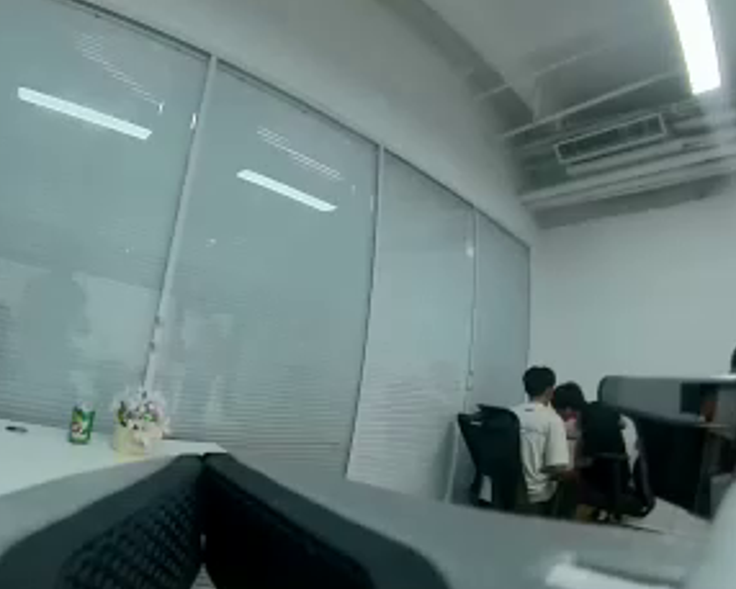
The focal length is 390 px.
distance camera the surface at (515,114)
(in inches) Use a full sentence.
The surface at (515,114) lies at roughly 150.5 in from the camera.
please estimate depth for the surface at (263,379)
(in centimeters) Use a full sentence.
The range from the camera to the surface at (263,379) is 158.5 cm.
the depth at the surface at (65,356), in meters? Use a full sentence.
Along the camera's viewing axis, the surface at (65,356) is 0.986 m out.
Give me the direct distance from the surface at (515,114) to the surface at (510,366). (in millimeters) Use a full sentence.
The real-world distance between the surface at (515,114) and the surface at (510,366) is approximately 2364 mm.
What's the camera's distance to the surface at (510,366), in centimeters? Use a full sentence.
The depth of the surface at (510,366) is 349.9 cm.
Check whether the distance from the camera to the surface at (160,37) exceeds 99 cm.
Yes.
